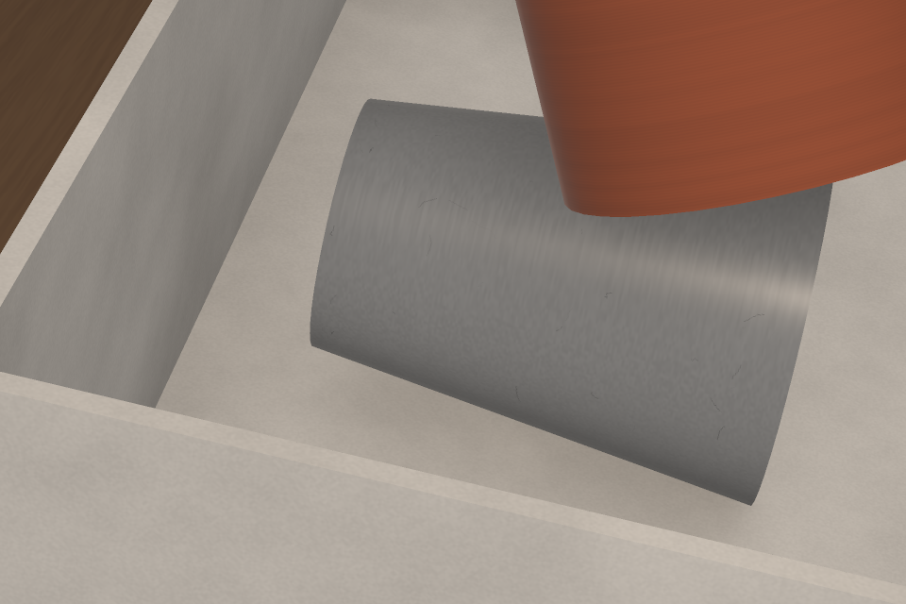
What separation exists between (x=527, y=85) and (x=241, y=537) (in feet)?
1.12

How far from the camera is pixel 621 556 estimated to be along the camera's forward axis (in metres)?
0.41

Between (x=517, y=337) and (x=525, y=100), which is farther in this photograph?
(x=525, y=100)

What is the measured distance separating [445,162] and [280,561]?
0.553 feet

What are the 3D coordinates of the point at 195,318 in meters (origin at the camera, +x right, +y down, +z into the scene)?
(-0.061, 0.004, 0.627)

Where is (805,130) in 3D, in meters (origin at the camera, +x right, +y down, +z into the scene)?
(0.066, -0.032, 0.489)

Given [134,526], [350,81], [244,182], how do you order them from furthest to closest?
[350,81] → [244,182] → [134,526]

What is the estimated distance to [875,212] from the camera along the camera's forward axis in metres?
0.71

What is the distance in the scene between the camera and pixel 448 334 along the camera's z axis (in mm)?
568

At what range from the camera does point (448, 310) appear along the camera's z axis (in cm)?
56.6

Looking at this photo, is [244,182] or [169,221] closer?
[169,221]

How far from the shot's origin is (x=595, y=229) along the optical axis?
1.834ft

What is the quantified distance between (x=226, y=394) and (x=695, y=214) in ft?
0.40

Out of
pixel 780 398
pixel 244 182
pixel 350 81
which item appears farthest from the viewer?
pixel 350 81

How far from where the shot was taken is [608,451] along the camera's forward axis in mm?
585

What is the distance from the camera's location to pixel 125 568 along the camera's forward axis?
0.43m

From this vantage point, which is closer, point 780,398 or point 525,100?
point 780,398

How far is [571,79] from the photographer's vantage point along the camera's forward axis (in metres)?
0.51

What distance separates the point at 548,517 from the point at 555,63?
0.13 metres

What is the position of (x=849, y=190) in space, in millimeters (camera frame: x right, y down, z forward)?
(109, -31, 721)

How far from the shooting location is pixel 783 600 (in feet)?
1.33

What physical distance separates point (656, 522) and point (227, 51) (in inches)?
5.64

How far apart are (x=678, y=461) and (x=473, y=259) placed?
0.210ft
